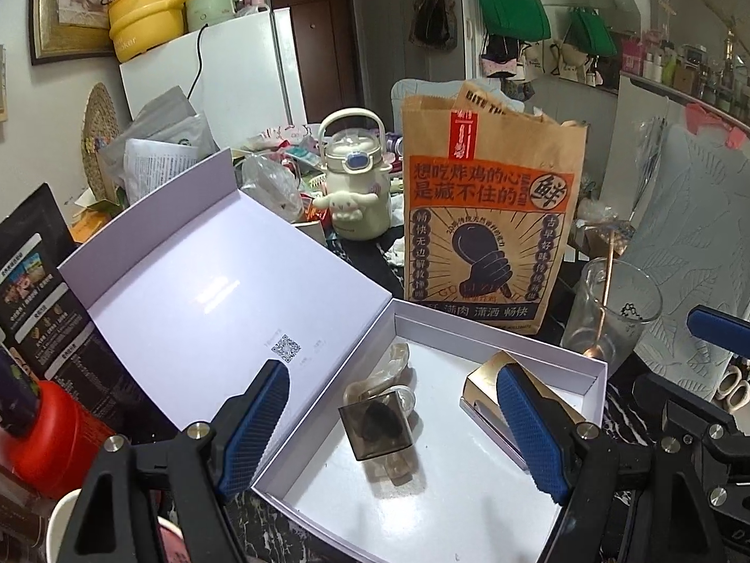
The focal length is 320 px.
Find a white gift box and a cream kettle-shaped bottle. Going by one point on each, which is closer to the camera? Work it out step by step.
White gift box: at (197, 281), depth ≈ 25.9 cm
Cream kettle-shaped bottle: at (357, 170), depth ≈ 41.2 cm
Comparison: 25.9 < 41.2
Answer: white gift box
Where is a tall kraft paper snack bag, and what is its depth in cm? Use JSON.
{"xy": [491, 177], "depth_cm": 23.6}
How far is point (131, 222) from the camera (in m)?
0.225
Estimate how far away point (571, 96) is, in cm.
166.2
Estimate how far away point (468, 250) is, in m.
0.282
